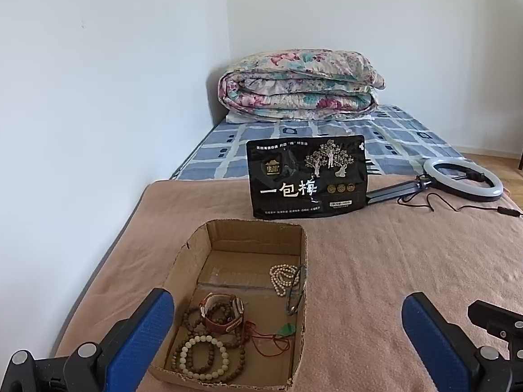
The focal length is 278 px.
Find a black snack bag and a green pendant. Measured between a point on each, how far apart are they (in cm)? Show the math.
Black snack bag: at (306, 184), depth ≈ 53.3 cm
Green pendant: at (286, 328), depth ≈ 33.0 cm
Offset in the image plane ≈ 20.6 cm
Depth offset = 53.3 − 33.0 = 20.3 cm
Straight-line distance = √(offset in the image plane² + depth offset²) = √(20.6² + 20.3²) = 28.9 cm
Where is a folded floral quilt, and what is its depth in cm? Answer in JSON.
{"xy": [300, 84], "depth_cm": 112.1}
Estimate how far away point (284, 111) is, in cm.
117.4
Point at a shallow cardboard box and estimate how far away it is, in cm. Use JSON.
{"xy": [287, 386], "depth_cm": 21.6}
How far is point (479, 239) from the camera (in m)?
0.46
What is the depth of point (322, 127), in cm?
110.2
